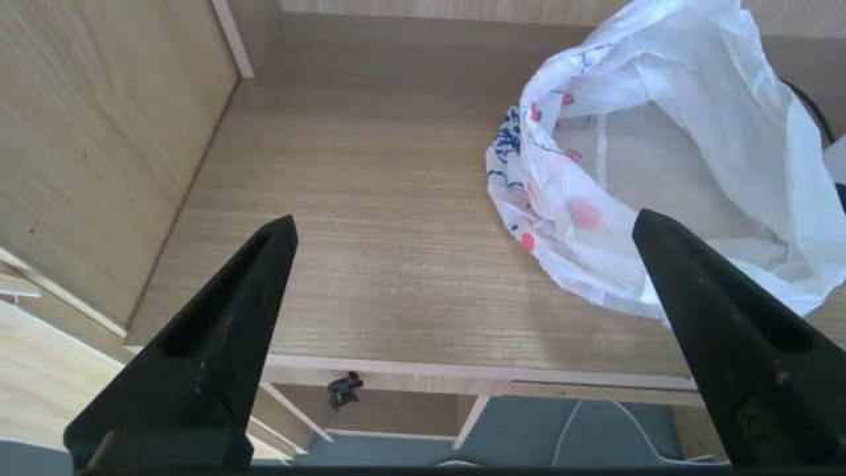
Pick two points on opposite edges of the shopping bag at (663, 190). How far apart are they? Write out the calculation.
Actual size ≈ 23.9 cm
Endpoints: (541, 265), (804, 106)
Size in the image = √((804 − 541)² + (265 − 106)²) = 307 px
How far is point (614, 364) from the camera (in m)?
0.322
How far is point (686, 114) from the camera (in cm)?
43.2
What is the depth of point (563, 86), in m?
0.417
